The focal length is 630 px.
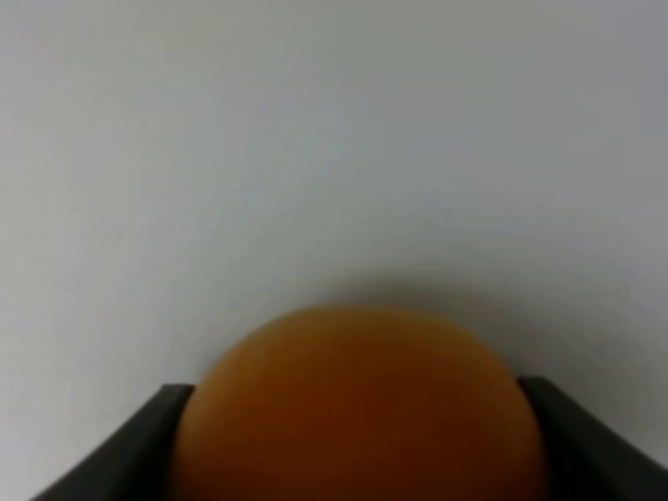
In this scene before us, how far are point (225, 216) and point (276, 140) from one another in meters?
0.02

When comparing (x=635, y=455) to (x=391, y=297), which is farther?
(x=391, y=297)

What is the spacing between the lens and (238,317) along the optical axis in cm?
14.7

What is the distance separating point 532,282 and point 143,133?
0.10 meters

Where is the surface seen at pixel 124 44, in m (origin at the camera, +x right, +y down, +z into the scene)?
(-0.048, -0.049, 0.147)

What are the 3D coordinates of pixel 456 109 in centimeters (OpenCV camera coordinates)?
(2.8, -3.3, 14.3)

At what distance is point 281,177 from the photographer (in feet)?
0.48

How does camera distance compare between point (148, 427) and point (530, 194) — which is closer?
point (148, 427)

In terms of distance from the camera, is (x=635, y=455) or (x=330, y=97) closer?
(x=635, y=455)

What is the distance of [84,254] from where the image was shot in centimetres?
14.9

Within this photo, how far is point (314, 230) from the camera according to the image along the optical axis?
0.15 metres

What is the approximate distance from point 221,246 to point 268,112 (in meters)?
0.03

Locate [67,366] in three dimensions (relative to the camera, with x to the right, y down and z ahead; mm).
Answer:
(-63, 26, 150)

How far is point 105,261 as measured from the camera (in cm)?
14.9

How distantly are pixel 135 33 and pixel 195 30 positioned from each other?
0.01m

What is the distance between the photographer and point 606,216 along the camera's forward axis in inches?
5.58

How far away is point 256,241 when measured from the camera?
147 mm

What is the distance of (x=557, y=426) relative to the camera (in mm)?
113

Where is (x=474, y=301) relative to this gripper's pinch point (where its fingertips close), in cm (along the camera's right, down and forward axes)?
(2.8, -2.0, 2.5)

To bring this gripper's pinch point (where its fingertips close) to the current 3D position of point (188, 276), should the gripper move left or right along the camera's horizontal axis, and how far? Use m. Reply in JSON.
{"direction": "left", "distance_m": 0.039}

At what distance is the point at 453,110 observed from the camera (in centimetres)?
14.3

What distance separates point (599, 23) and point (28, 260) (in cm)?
14.1

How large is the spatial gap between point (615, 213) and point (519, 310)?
0.03m

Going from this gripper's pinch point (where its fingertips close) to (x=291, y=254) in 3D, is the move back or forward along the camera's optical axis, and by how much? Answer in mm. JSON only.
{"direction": "forward", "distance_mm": 27}

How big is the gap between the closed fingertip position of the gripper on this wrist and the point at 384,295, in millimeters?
34
